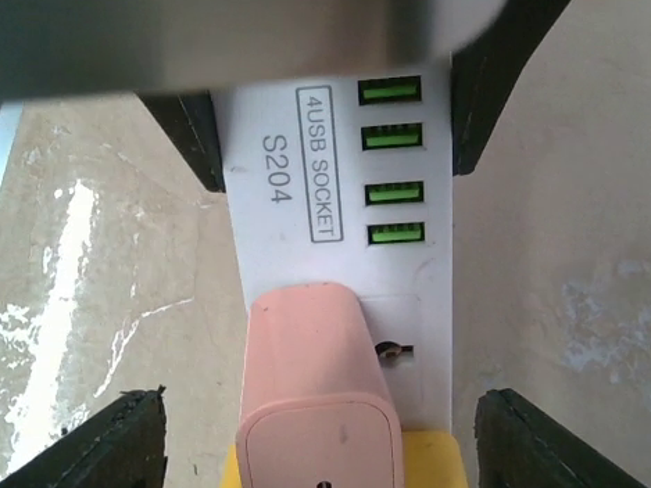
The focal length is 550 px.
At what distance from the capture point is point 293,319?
0.365 ft

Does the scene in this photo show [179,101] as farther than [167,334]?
No

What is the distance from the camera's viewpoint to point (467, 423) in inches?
9.18

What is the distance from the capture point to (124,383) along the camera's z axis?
0.739ft

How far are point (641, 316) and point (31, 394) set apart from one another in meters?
0.273

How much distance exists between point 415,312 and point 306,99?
55 mm

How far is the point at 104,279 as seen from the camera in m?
0.239

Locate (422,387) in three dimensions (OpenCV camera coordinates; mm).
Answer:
(24, 35, 135)

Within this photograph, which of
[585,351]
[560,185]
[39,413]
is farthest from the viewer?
[560,185]

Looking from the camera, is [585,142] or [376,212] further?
[585,142]

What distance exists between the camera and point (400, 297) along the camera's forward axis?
0.126m

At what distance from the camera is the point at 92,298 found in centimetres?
23.5

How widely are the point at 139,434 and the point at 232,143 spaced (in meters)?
0.059

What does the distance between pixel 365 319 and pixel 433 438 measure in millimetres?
36

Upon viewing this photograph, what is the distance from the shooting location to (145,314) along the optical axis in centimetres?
23.5

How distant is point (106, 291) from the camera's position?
0.777 feet

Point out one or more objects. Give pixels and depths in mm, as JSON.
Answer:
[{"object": "pink plug", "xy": [317, 442], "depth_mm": 89}]

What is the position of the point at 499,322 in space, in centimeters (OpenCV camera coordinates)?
(7.9, 3.6, 24.9)
